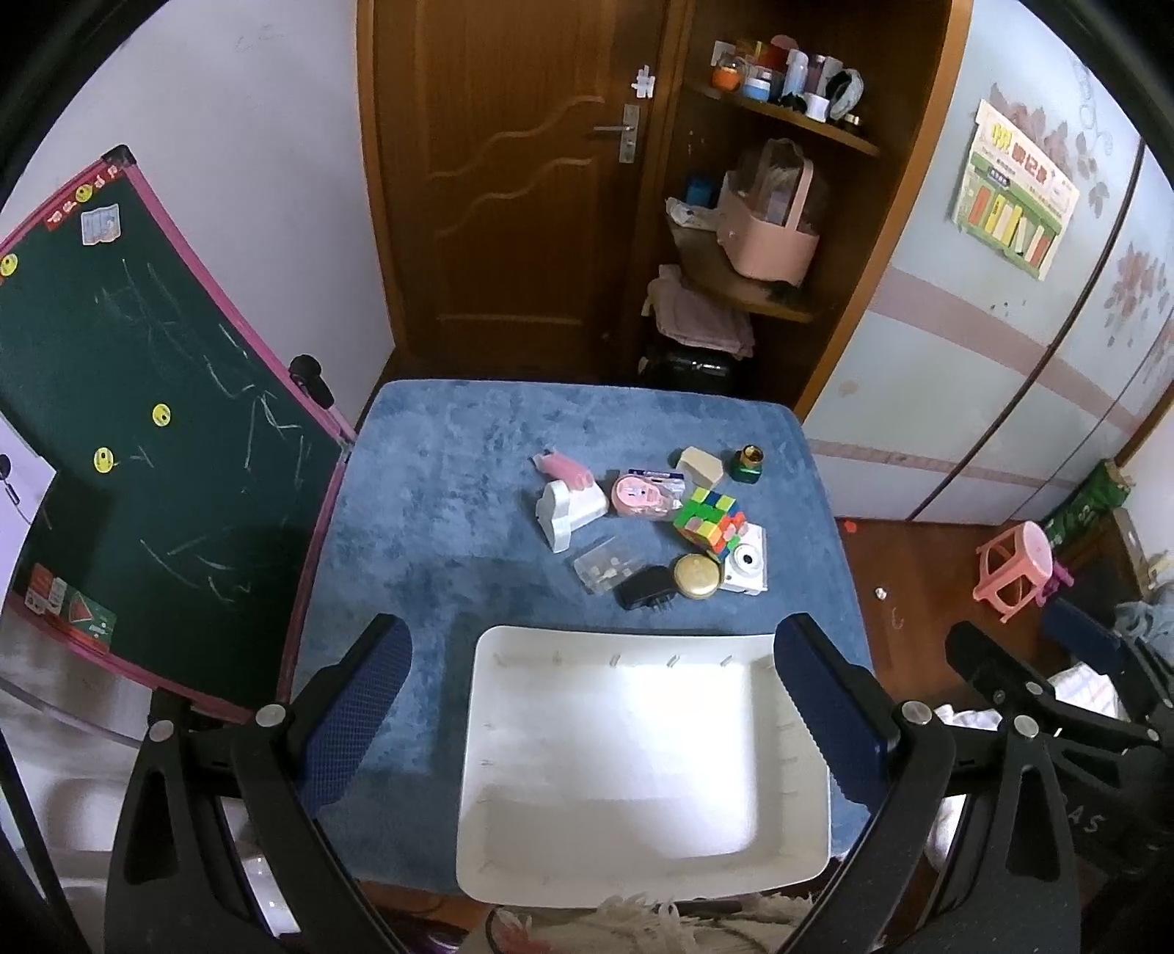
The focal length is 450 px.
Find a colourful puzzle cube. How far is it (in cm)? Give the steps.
Pixel: (711, 518)
Edge pixels: (685, 501), (740, 539)
Size in the image = sqrt((740 - 685)^2 + (539 - 501)^2) = 67 px
Physical size ≈ 7.6 cm
Distance from the camera = focal length * physical size / size in the image = 450 * 7.6 / 67 = 51.0 cm
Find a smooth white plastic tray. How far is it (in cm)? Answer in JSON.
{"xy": [662, 766], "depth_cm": 37.8}
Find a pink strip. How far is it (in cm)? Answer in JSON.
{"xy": [295, 614], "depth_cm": 55.4}
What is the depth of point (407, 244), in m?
1.239
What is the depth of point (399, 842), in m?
0.304
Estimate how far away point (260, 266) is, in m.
0.685
